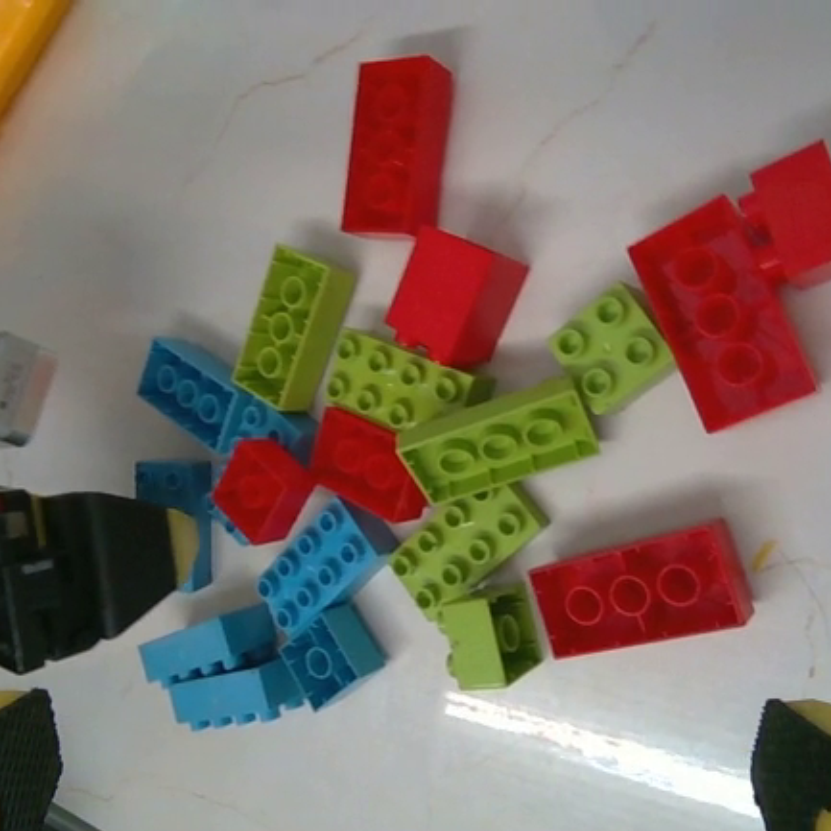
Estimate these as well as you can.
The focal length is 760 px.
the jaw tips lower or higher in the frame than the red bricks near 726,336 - lower
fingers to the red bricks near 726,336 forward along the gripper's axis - 6in
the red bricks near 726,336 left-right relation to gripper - right
